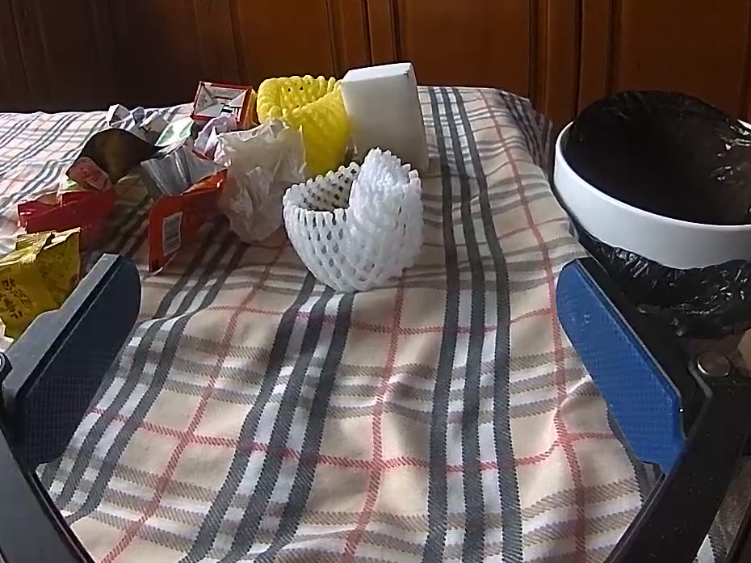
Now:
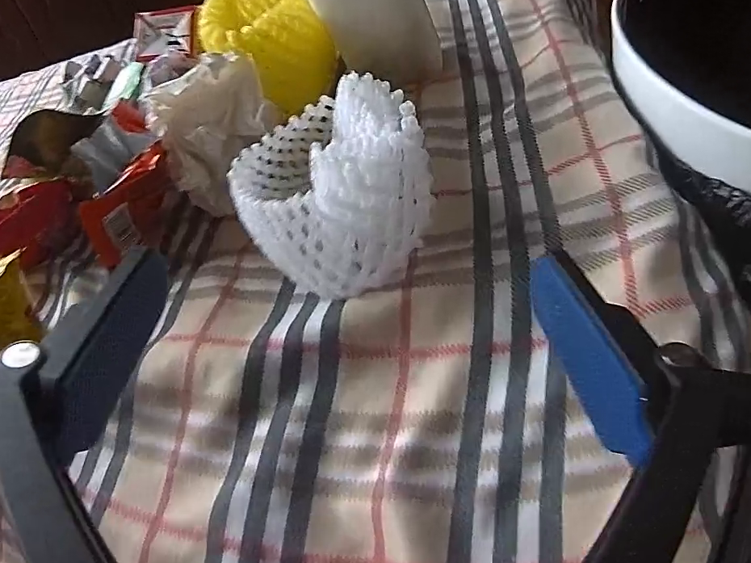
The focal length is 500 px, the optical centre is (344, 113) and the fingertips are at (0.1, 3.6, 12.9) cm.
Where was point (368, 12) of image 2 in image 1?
[384, 119]
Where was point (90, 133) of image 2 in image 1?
[157, 157]
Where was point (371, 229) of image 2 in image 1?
[384, 241]
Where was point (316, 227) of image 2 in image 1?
[349, 233]
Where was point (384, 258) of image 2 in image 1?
[388, 267]
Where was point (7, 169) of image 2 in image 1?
[72, 169]
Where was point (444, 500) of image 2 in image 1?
[425, 419]
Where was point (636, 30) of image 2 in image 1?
[573, 155]
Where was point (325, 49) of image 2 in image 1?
[344, 142]
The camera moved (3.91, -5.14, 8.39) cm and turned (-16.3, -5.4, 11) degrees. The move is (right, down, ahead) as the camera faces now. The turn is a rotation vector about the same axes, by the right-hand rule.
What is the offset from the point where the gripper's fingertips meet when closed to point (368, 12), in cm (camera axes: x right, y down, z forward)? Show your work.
Same point in image 1: (384, 119)
Lens distortion: small
Without the rotation = (384, 119) rotated by (16.3, 5.4, -11) degrees = (421, -40)
Disparity in x = 421 - 368 = 53 px
Pixels from centre = 421 - 344 = 77 px
Depth = (focal length × move right - pixels from centre × move ahead) / disparity = (500 × 3.91 - 77 × 8.39) / 53 = (1955 - 646.03) / 53 = 1308.97 / 53 = 24.7 cm
Right of the camera = (x - centre x) × depth / focal length = (368 - 344) × 24.7 / 500 = 1.2 cm
Down from the camera = (y - centre y) × depth / focal length = (12 - 113) × 24.7 / 500 = -5.0 cm
Offset = (right, down, depth) - fingertips = (1.2, -5.0, 24.7) - (0.1, 3.6, 12.9) = (1.1, -8.6, 11.8) cm
Between the fingers? no
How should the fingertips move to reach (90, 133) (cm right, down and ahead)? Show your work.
Same point in image 1: (157, 157)
Lens distortion: too large to triangulate
Depth by eye ≈ 25.1 cm
Right of the camera ≈ -14.1 cm
Down from the camera ≈ 1.1 cm
Offset = (right, down, depth) - fingertips = (-14.1, 1.1, 25.1) - (0.1, 3.6, 12.9) = (-14.2, -2.5, 12.2) cm
Between the fingers? no
